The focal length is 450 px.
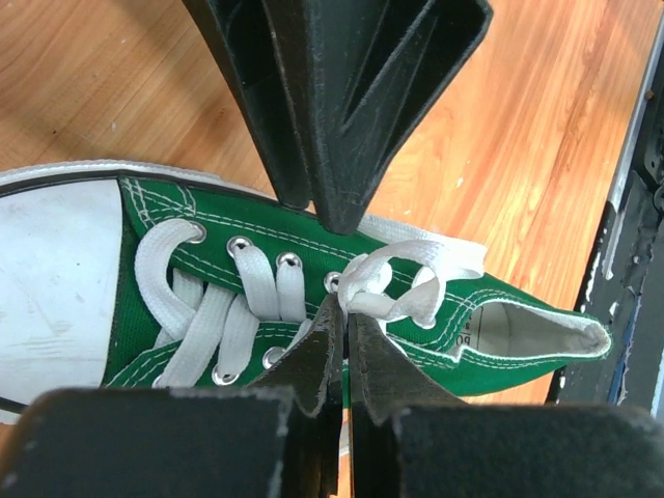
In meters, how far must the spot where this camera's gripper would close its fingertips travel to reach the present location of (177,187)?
0.072

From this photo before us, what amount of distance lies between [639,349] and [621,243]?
8.8cm

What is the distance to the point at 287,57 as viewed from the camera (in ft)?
0.368

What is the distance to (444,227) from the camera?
258mm

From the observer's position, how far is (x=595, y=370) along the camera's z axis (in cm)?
32.3

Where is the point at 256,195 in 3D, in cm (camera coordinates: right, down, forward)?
(-2.9, -2.1, 17.8)

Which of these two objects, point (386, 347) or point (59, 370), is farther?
point (59, 370)

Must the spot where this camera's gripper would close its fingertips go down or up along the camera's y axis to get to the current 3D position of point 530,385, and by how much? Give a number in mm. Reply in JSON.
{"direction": "down", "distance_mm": 70}

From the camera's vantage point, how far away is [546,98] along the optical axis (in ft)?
1.054

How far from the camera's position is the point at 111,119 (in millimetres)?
176

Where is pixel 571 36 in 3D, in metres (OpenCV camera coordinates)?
(0.190, -0.168, 0.346)

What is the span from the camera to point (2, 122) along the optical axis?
15.9 centimetres

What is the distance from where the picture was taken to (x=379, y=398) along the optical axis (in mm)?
72

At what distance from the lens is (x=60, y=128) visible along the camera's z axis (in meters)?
0.168

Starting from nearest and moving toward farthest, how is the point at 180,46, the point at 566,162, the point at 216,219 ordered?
the point at 216,219 < the point at 180,46 < the point at 566,162

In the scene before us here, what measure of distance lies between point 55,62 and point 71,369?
114mm

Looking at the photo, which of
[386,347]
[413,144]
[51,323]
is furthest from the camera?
[413,144]

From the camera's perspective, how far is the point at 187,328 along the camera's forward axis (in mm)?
139

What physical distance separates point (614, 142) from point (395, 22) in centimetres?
33.1

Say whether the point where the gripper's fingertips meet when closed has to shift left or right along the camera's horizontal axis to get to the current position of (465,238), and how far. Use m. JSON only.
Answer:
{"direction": "right", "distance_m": 0.075}

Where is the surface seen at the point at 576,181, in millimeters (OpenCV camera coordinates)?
(186, -52, 332)

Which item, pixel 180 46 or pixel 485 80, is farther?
pixel 485 80

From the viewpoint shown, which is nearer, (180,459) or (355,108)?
(180,459)

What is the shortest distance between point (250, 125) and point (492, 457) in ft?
0.425

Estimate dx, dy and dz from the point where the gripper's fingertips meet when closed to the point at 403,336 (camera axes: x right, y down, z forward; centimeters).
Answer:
(1.9, 1.1, 0.4)

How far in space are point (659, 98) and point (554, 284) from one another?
0.236 metres

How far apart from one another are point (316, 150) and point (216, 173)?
8.3 centimetres
